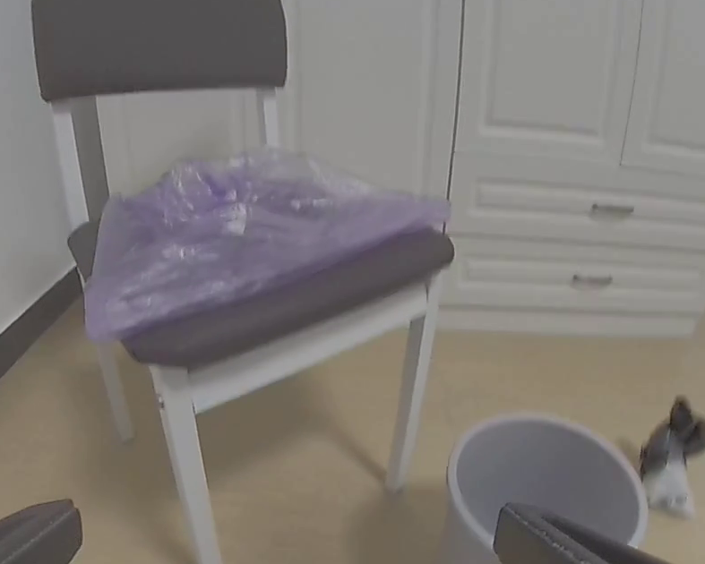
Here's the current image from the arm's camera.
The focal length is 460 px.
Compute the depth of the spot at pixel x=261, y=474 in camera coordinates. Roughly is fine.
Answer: 74 cm
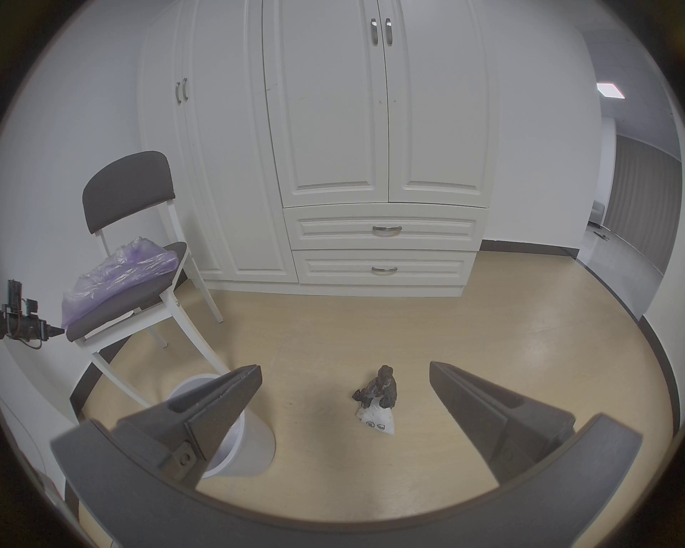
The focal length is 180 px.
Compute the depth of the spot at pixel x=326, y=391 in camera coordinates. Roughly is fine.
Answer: 52 cm
